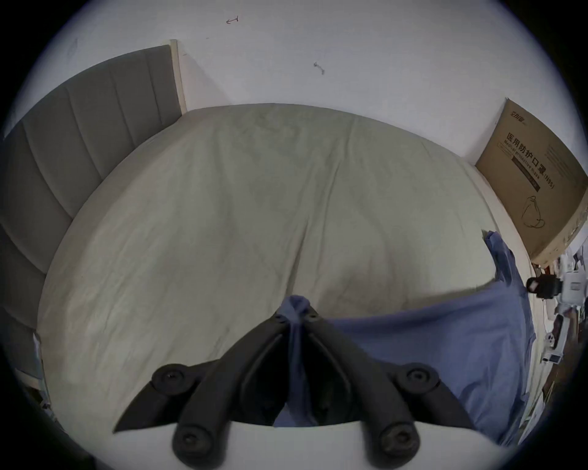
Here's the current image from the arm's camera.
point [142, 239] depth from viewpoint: 178 millimetres.
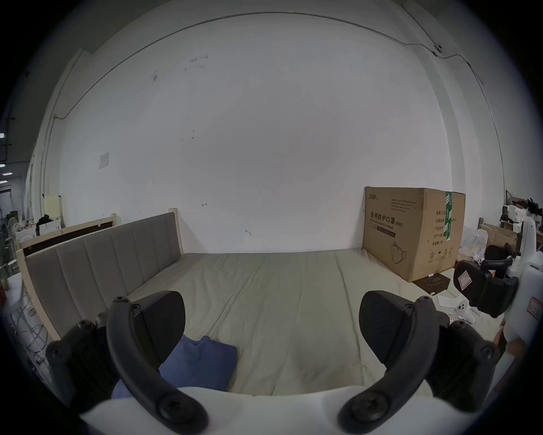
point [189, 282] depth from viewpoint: 764 millimetres.
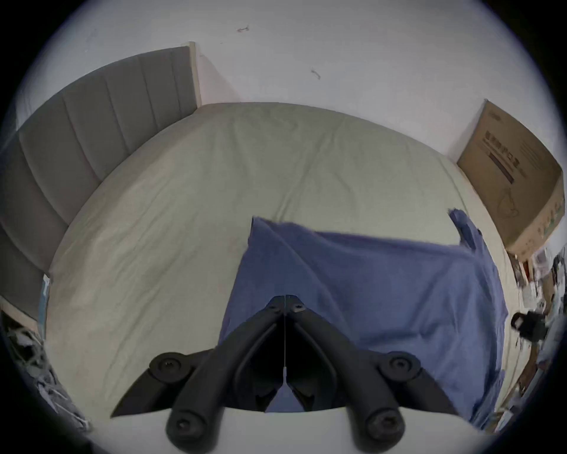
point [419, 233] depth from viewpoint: 236 millimetres.
